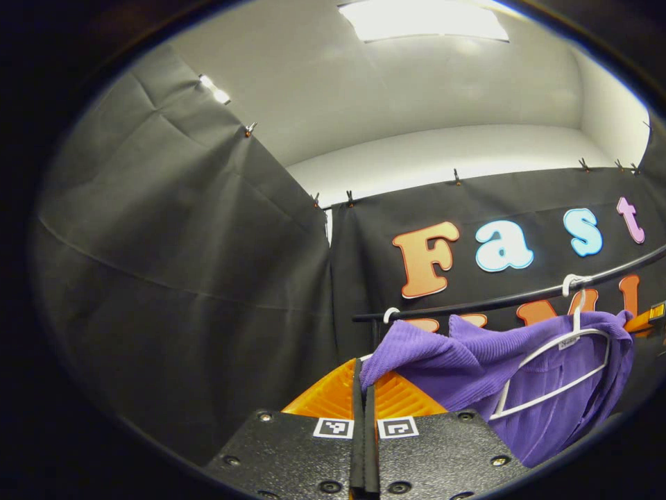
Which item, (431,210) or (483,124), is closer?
(431,210)

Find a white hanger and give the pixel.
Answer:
(549, 397)

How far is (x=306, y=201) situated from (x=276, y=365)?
2.480ft

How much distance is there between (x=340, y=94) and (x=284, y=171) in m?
1.818

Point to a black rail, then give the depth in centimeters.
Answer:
(513, 299), 22.0 centimeters

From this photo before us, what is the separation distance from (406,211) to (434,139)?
6.142 ft

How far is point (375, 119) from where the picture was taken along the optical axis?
216.6 centimetres

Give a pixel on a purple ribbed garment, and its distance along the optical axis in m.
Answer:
(471, 361), 0.101 m

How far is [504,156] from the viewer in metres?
1.611

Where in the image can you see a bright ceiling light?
[429,21]

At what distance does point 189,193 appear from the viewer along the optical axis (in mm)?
434

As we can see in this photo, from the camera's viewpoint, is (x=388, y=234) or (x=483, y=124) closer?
(x=388, y=234)

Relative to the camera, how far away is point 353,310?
33.38 inches

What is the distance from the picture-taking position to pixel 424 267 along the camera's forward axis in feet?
2.459

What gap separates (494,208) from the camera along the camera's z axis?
700mm

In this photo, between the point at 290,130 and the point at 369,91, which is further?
the point at 290,130

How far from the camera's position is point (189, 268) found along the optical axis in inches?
15.76

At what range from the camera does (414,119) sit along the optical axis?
2.122m

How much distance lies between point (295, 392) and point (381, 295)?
50.5cm

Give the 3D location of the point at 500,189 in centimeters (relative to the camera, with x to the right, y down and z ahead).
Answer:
(71.2, -30.5, 72.7)

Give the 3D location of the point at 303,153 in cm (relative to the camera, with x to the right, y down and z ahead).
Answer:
(-43.3, -144.5, 270.0)
